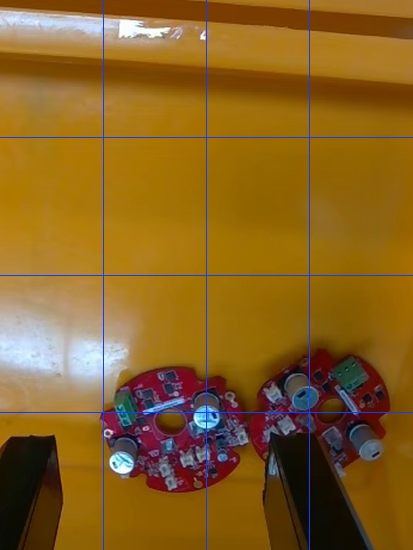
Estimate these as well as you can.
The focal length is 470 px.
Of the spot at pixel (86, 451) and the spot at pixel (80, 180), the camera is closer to the spot at pixel (80, 180).
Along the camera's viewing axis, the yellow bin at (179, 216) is 0.256 m out.
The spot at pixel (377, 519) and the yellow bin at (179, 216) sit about 0.236 m from each other.
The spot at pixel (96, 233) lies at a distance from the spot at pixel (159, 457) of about 0.157 m.
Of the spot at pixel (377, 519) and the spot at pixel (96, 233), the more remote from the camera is the spot at pixel (377, 519).
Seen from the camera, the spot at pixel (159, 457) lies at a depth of 0.317 m.
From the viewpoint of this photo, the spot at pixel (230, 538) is 0.311 m away.
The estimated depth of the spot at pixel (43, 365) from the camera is 0.295 m.
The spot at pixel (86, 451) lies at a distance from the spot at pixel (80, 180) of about 0.191 m.
